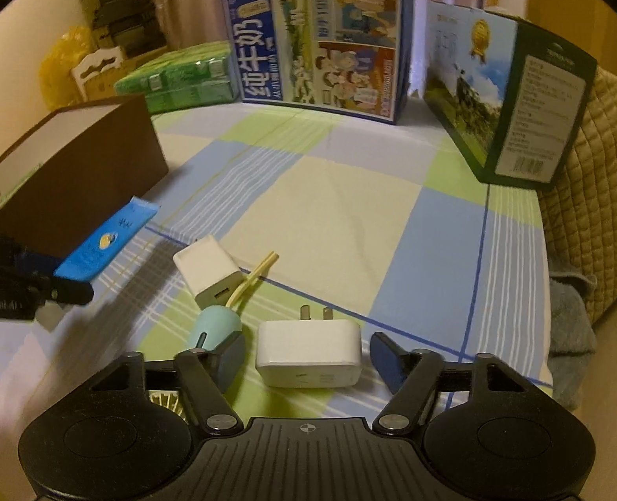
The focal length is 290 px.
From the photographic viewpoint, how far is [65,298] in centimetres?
14.3

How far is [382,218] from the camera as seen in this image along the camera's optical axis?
26.9 cm

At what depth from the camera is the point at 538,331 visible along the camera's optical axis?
7.12 inches

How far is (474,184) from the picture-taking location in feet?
0.987

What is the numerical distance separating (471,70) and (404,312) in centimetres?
30.4

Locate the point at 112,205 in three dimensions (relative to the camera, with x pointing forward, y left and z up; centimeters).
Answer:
(28.4, 22.6, 5.5)

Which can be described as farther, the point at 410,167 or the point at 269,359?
the point at 410,167

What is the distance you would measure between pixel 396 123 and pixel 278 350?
0.382m

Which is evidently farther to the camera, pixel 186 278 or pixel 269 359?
pixel 186 278

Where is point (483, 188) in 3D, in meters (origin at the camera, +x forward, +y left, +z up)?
(0.297, -0.205, 0.076)

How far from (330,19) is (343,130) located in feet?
0.552

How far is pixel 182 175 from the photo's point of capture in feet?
1.122

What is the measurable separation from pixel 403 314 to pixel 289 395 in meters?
0.100

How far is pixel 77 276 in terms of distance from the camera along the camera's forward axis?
0.555 feet

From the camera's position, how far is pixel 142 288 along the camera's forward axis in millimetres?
233

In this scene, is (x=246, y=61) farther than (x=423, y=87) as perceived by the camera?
No

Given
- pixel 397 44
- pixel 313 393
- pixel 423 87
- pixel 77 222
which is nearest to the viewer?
pixel 313 393

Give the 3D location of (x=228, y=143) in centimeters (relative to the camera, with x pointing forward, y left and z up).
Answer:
(38.4, 11.2, 15.2)

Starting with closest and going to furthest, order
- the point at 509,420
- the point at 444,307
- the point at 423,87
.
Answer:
the point at 509,420, the point at 444,307, the point at 423,87

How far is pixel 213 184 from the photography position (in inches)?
12.66

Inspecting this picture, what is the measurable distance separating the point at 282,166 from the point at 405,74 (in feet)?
0.778

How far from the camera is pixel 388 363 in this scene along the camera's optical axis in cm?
10.6

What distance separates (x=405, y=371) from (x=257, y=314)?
140 millimetres
